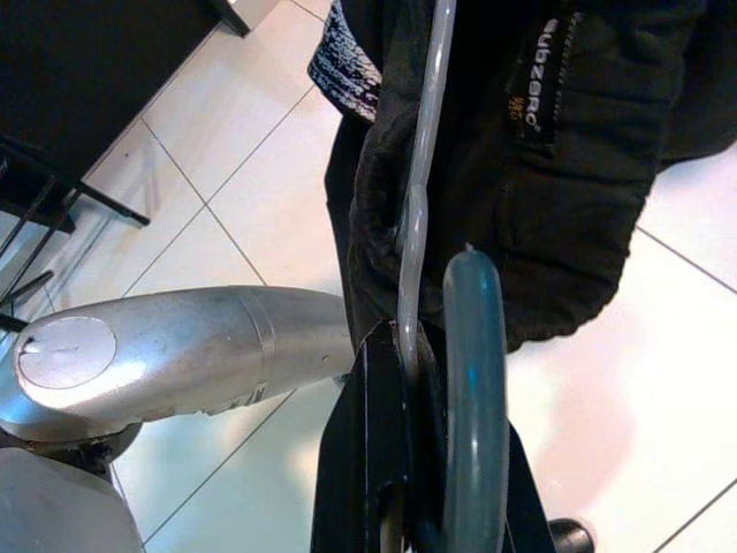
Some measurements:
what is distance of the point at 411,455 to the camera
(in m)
about 0.067 m
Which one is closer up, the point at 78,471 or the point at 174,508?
the point at 78,471
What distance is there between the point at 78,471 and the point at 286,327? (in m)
about 0.158 m
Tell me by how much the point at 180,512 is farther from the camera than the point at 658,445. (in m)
about 0.301 m
